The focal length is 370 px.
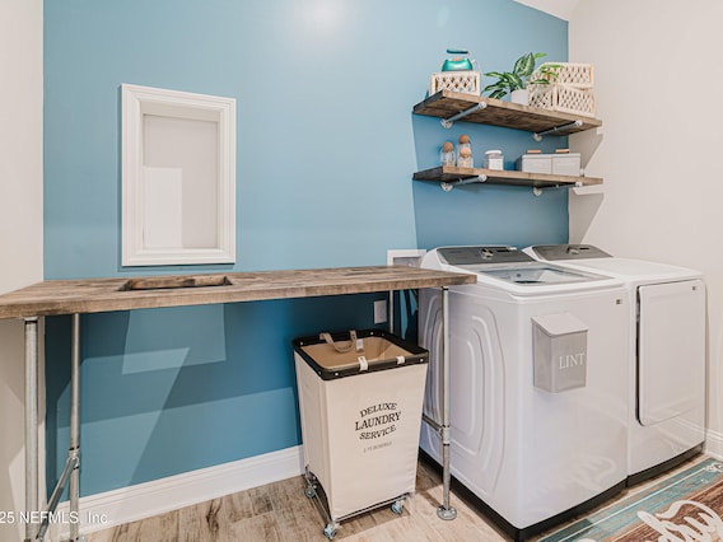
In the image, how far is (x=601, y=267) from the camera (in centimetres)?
189

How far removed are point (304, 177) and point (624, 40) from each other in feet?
7.31

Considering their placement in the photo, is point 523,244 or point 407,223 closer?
point 407,223

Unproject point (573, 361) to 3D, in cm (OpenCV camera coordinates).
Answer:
(78, 34, 135)

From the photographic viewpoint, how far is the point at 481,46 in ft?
7.58

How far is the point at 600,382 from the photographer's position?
151 centimetres

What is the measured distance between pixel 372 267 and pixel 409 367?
609 millimetres

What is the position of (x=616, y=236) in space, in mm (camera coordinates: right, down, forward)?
(1672, -230, 2378)

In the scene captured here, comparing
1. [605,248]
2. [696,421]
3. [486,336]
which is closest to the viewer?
[486,336]

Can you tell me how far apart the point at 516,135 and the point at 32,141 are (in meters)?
2.50

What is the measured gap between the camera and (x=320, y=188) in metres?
1.89

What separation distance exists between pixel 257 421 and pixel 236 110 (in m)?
1.45

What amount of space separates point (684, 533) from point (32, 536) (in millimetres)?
2159

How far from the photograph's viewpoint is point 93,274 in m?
1.53

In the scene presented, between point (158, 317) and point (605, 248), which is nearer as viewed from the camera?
point (158, 317)

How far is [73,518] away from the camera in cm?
136

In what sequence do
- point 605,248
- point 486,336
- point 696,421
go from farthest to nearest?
point 605,248
point 696,421
point 486,336

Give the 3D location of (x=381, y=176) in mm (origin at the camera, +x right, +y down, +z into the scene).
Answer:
(111, -517, 2028)

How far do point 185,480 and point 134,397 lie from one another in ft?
1.43

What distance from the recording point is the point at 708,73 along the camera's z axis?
191 cm

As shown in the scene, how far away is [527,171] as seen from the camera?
2.29 metres

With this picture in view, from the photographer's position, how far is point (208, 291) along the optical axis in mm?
1107

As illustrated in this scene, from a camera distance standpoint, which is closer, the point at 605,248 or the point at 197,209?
the point at 197,209
